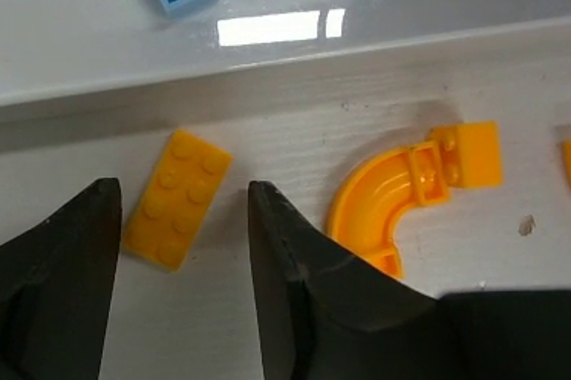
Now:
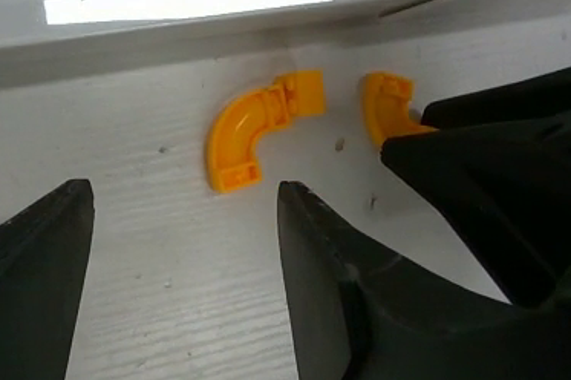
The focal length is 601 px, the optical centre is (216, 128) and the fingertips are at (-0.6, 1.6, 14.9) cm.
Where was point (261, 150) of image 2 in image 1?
[404, 233]
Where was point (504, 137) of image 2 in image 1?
out of view
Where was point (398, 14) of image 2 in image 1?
out of view
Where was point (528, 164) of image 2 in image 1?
out of view
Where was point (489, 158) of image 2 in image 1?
out of view
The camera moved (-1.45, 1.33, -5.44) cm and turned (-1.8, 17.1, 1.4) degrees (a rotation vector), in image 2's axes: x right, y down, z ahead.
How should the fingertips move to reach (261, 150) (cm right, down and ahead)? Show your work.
In image 1: (404, 233)
Lens distortion: small
With the camera's turn undone = (404, 233) rotated by (1.8, -17.1, -1.4) degrees = (221, 207)
Disparity in y = 207 - 150 = 57 px
Pixels from centre = 207 - 128 = 79 px
Depth = (focal length * move down - pixels from centre * move ahead) / disparity = (601 * 1.33 - 79 * (-5.44)) / 57 = (799.33 - (-429.76)) / 57 = 1229.09 / 57 = 21.6 cm
Right of the camera = (x - centre x) * depth / focal length = (261 - 216) * 21.6 / 601 = 1.6 cm
Down from the camera = (y - centre y) * depth / focal length = (150 - 128) * 21.6 / 601 = 0.8 cm
Offset = (right, down, depth) - fingertips = (1.6, 0.8, 21.6) - (-0.6, 1.6, 14.9) = (2.2, -0.8, 6.7) cm
Would closing now pinch that exact spot? no
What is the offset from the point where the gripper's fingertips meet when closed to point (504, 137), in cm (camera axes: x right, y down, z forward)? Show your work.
In image 1: out of view, so can't triangulate
Estimated depth ≈ 17.5 cm
Right of the camera = (x - centre x) * depth / focal length = (504 - 216) * 17.5 / 601 = 8.4 cm
Down from the camera = (y - centre y) * depth / focal length = (137 - 128) * 17.5 / 601 = 0.3 cm
Offset = (right, down, depth) - fingertips = (8.4, 0.3, 17.5) - (-0.6, 1.6, 14.9) = (9.0, -1.3, 2.6) cm
Would closing now pinch that exact spot? no
